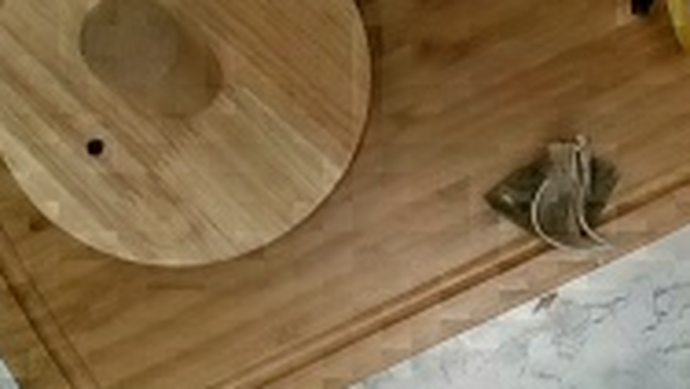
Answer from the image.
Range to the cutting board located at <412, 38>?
453 mm
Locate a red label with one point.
No red label visible
